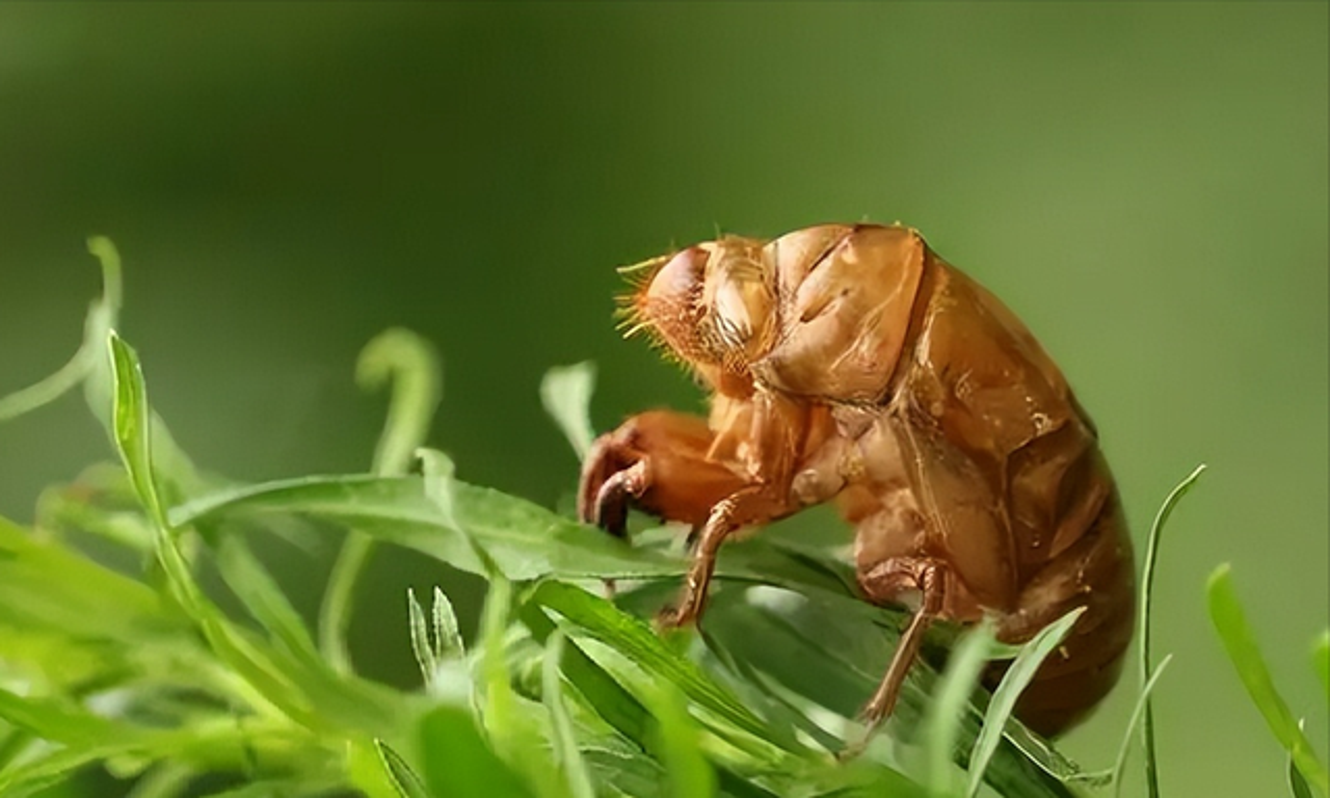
> For this image, determine the depth of the shiny brown shell at <880, 445>. Give it in inches. Leave out the unit.
4.5
